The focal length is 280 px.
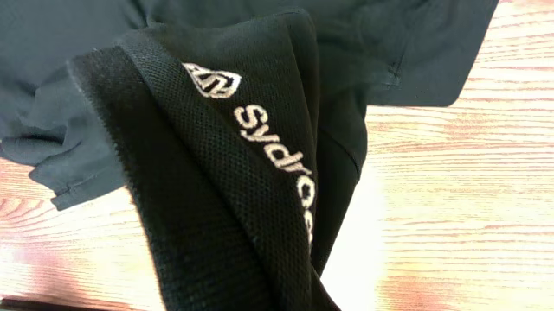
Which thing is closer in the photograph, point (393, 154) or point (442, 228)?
point (393, 154)

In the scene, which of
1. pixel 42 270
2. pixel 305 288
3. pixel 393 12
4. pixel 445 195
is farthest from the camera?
pixel 42 270

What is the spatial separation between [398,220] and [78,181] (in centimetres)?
39.0

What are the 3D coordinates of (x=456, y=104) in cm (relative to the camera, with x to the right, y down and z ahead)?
(17.1, -4.7, 26.1)

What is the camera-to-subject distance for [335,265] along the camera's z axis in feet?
1.146

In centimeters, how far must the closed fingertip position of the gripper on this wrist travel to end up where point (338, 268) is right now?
28.8

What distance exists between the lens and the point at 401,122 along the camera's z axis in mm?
275

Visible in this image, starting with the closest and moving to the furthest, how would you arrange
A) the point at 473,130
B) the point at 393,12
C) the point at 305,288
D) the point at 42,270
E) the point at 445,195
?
1. the point at 305,288
2. the point at 393,12
3. the point at 473,130
4. the point at 445,195
5. the point at 42,270

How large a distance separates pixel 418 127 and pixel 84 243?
46.7 centimetres

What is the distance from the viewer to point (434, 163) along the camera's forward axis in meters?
0.285

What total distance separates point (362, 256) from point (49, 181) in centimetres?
39.8

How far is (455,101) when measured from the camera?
10.25 inches

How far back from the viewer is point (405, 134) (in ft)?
0.914

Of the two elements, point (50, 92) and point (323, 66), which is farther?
point (50, 92)

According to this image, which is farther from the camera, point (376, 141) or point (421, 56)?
point (376, 141)

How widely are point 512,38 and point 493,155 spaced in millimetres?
107

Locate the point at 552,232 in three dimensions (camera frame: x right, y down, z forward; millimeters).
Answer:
(290, 82, 291)

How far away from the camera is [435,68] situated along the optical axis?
25.3 cm

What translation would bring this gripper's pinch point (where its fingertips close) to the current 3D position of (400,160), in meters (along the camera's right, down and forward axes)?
(0.130, -0.029, 0.194)

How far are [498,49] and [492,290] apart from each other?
273 mm

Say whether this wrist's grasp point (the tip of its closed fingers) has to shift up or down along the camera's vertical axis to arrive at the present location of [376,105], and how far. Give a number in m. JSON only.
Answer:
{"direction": "up", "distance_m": 0.082}

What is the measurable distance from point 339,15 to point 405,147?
14.3 centimetres

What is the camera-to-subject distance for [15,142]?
0.342 meters

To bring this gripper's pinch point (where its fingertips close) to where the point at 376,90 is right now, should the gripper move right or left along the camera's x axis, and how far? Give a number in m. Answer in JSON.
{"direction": "right", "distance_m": 0.098}

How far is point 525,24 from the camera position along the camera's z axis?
0.231m

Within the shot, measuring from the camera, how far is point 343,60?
25.8 cm

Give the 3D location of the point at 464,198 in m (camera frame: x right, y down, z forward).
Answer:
(0.200, 0.046, 0.293)
